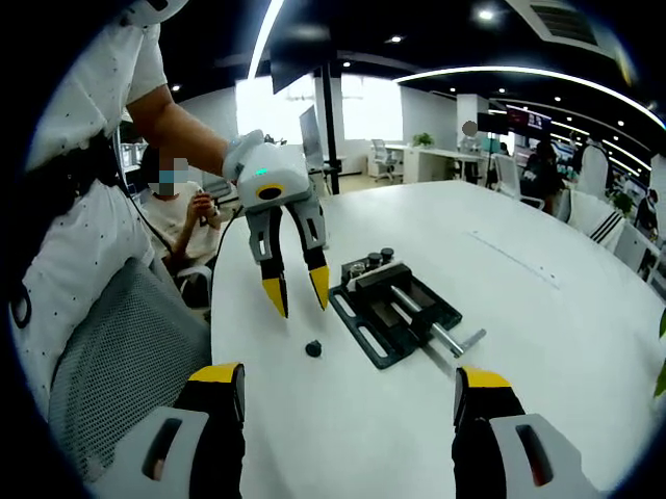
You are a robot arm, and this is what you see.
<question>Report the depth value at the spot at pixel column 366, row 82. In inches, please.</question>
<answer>141.0</answer>
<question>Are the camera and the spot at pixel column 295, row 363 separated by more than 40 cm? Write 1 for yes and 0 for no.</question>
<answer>0</answer>
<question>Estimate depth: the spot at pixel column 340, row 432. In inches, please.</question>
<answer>6.4</answer>
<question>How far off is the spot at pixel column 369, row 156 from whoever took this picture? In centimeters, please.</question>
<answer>429.5</answer>
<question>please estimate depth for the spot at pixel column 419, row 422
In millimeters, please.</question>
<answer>163</answer>
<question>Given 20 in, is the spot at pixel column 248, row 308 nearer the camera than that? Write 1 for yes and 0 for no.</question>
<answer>1</answer>
